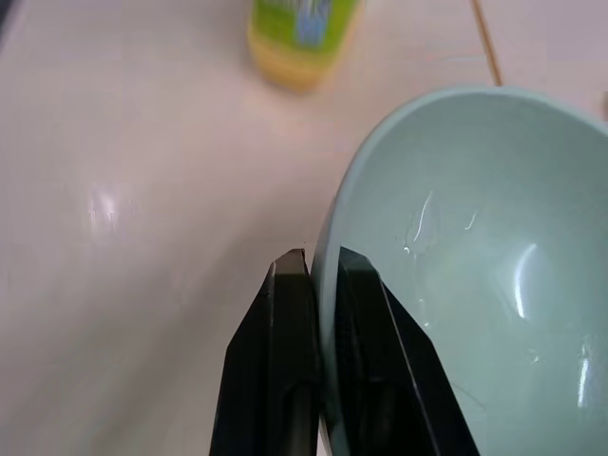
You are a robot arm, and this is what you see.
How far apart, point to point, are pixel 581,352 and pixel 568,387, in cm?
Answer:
~1.4cm.
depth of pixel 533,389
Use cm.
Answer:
~13.7cm.
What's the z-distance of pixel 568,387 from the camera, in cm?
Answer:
~13.8cm.
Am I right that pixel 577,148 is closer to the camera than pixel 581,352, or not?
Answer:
Yes.
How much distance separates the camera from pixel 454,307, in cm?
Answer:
~13.8cm.
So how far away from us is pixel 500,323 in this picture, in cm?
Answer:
~14.0cm.
